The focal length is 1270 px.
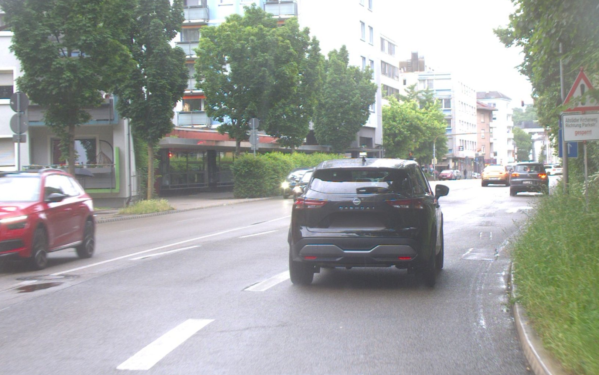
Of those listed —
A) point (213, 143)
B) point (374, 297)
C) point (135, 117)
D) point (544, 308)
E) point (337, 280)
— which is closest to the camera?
point (544, 308)

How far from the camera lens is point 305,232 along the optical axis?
14.9 metres

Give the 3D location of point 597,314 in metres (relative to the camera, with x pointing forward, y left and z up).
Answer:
(10.03, -2.37, -1.00)

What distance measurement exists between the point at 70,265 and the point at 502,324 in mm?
9265

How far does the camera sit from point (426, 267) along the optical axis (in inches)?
579

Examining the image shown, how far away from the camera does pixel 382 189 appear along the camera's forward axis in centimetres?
1477

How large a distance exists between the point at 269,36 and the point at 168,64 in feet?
61.7

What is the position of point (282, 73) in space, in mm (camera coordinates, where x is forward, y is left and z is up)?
(69515, 946, 6181)

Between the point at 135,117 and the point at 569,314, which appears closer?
the point at 569,314

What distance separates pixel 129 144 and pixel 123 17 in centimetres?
1119

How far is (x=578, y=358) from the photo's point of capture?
8.39 metres

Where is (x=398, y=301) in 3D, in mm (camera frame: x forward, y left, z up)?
(14409, -1133, -1283)

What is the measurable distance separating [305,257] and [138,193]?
3852cm

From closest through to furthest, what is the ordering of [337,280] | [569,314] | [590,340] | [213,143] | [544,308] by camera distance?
[590,340] → [569,314] → [544,308] → [337,280] → [213,143]

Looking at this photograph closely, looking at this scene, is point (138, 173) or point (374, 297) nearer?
point (374, 297)

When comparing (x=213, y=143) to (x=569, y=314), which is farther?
(x=213, y=143)

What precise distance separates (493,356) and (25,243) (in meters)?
10.6

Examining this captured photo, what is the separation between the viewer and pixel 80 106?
41.5 m

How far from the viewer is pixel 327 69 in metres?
79.9

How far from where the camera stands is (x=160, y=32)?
159ft

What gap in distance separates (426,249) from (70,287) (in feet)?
14.7

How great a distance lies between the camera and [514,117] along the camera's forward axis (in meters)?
22.7

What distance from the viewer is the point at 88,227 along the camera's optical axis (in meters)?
20.9
